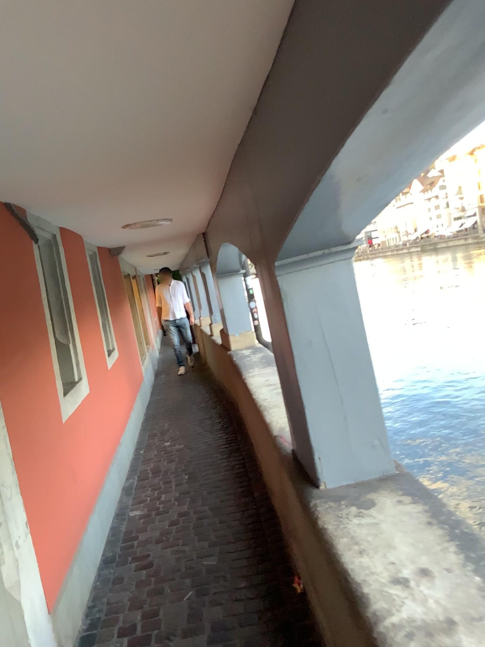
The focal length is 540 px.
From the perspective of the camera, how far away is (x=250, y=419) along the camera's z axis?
382cm

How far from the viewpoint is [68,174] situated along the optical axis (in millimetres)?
2104

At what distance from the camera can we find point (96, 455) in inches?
142

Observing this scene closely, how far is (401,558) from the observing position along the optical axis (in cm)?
145

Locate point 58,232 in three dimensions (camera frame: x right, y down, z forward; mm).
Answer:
(-1218, -558, 3561)

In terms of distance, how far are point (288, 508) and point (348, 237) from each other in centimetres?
129

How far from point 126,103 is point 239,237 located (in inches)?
43.5

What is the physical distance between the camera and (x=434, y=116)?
89cm

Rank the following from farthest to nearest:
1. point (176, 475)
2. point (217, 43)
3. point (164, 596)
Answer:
point (176, 475), point (164, 596), point (217, 43)

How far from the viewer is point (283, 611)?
232cm

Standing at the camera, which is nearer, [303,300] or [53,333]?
[303,300]

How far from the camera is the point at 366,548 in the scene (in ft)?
5.04

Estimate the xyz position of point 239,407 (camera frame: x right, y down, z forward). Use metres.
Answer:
(-0.01, 0.70, 4.14)

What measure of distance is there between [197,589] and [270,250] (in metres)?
1.76

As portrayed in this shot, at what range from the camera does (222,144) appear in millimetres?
1977

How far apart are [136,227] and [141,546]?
2345mm

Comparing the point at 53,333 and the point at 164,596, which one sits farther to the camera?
the point at 53,333

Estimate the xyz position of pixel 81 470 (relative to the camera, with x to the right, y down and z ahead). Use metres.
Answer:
(-0.93, 0.89, 3.09)

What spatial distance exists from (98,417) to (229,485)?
3.51 feet

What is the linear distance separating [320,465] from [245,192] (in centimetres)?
109

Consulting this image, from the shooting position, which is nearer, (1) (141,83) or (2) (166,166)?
(1) (141,83)

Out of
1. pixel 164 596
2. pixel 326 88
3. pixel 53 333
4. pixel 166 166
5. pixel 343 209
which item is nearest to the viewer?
pixel 326 88

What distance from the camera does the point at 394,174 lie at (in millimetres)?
1202
